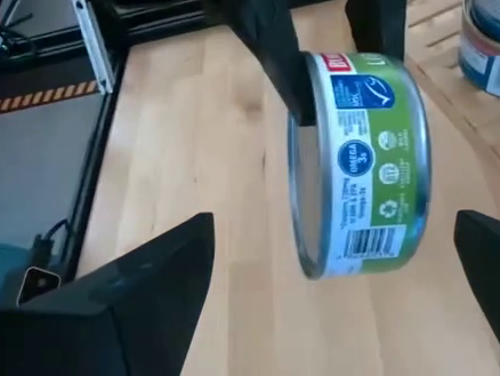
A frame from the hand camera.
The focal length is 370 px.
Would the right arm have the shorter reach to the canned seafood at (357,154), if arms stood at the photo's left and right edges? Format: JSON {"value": "yes"}
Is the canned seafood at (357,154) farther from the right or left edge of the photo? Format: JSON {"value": "left"}
